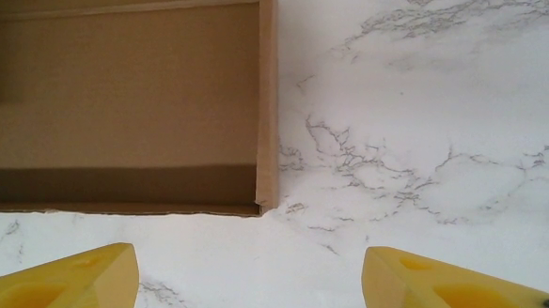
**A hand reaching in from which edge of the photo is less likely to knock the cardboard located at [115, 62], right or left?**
Right

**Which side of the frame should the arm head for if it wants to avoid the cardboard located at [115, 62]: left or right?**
Right

